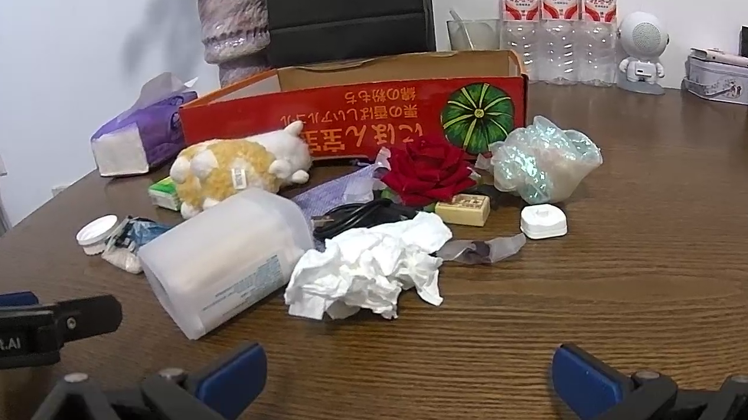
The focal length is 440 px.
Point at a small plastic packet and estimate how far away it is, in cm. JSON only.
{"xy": [542, 162], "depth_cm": 25.9}
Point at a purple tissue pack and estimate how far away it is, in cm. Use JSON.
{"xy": [141, 138], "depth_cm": 43.2}
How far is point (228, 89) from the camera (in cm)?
46.0
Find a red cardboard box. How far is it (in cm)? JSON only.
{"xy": [355, 106], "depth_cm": 35.1}
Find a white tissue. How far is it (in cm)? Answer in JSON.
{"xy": [365, 266], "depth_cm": 19.5}
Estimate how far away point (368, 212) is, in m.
0.267
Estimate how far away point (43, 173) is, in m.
1.036
